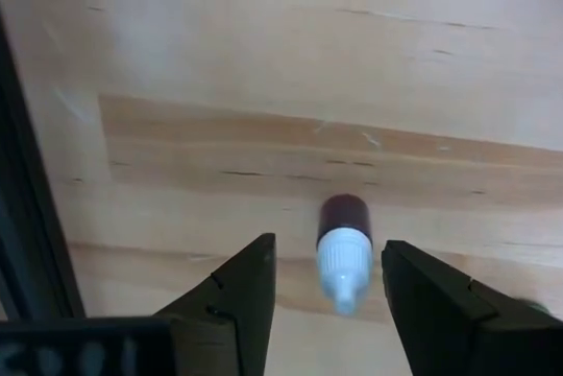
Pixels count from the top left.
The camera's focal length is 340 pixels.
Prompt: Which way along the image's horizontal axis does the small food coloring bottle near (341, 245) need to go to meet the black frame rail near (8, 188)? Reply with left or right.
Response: left

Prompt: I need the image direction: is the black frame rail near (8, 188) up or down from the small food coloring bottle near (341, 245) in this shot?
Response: up

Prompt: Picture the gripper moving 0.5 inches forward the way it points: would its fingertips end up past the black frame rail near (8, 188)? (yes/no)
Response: no

